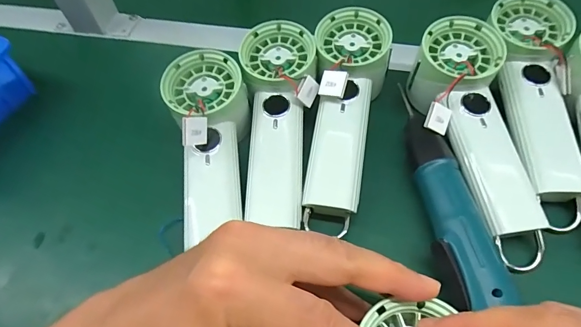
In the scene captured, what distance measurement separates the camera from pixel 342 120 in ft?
0.98

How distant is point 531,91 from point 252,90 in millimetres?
221

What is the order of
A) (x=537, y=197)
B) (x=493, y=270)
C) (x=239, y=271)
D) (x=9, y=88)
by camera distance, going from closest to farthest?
(x=239, y=271)
(x=493, y=270)
(x=537, y=197)
(x=9, y=88)

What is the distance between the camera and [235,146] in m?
0.30

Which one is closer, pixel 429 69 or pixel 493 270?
pixel 493 270

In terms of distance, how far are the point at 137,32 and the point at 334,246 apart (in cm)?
38.1

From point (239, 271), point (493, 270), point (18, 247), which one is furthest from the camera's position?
point (18, 247)

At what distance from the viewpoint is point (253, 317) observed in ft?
0.49

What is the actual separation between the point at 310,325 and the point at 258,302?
0.03 m

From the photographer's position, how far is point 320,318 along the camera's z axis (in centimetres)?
15.9

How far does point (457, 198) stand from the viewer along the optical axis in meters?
0.26

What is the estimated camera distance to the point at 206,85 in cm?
30.6

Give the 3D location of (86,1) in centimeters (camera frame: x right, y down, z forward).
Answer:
(-21.3, -17.0, 39.8)

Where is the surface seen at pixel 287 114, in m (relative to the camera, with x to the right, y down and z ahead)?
(-0.003, -0.039, 0.301)

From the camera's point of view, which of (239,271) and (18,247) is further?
(18,247)

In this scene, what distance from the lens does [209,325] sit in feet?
0.48

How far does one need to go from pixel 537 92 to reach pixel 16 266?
1.377 ft

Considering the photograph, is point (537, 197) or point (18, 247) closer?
point (537, 197)

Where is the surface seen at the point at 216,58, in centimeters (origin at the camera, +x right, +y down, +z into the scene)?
(-5.9, -8.4, 30.8)

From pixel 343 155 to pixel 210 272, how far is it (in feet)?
0.53

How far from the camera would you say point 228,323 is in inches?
5.84

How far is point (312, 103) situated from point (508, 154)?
151 millimetres

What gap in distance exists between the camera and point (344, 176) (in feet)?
0.91
